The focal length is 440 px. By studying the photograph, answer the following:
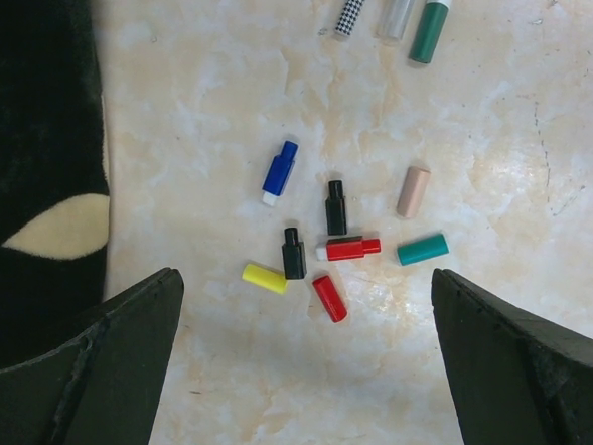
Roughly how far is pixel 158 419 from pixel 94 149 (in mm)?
218

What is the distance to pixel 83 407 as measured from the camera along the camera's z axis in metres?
0.084

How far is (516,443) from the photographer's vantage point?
0.088 meters

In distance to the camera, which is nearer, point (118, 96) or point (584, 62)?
point (584, 62)

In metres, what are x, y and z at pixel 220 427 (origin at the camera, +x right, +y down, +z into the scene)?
(-0.059, 0.161, 0.340)

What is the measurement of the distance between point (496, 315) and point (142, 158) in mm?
261

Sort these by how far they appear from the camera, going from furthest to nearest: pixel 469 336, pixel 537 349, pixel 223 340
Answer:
pixel 223 340
pixel 469 336
pixel 537 349

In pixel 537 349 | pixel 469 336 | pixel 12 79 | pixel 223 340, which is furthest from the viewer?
pixel 223 340

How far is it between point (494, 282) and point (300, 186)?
138 millimetres

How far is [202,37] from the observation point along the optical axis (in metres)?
0.273

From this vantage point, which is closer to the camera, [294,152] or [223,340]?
[294,152]

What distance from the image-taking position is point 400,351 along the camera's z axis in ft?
0.968

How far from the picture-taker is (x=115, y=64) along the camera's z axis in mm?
289

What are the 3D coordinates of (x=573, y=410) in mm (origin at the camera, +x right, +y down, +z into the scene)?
(45, 31, 69)

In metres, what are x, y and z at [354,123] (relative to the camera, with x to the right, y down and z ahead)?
(0.036, -0.061, 0.266)

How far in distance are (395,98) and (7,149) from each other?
8.70 inches

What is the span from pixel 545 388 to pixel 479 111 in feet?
0.677

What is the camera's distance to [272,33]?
26.4cm

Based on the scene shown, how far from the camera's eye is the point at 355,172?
273 millimetres

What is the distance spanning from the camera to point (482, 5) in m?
0.238

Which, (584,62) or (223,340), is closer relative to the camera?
(584,62)

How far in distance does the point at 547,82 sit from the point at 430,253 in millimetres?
117

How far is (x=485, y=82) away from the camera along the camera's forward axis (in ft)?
0.808
